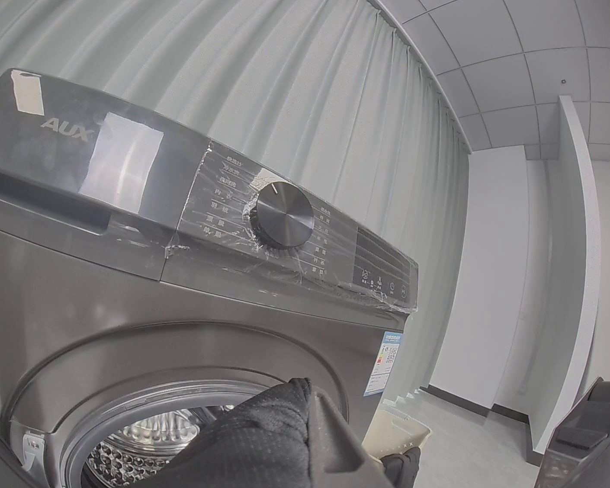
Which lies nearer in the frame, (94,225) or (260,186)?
(94,225)

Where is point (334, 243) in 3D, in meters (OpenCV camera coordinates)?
(0.032, -0.001, 0.247)

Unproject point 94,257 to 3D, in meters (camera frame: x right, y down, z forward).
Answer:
(-0.145, 0.006, 0.119)

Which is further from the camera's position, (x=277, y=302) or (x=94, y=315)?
(x=277, y=302)

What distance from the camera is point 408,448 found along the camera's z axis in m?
0.613

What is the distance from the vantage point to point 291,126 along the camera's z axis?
86.2 centimetres

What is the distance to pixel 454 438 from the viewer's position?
3.337 ft

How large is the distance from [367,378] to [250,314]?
231 millimetres

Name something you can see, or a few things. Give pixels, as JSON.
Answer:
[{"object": "cloth", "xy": [246, 457]}]

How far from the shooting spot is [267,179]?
204 millimetres

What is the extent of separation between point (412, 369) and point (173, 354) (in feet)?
6.682

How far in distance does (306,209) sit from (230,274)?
9.1 cm

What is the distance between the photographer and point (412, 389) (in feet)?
5.570

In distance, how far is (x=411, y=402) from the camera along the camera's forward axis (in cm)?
159.5

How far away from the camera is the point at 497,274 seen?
1822 millimetres

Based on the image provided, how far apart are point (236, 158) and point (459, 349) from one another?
8.318 ft

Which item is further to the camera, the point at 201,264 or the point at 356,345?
the point at 356,345

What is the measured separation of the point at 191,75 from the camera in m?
0.608
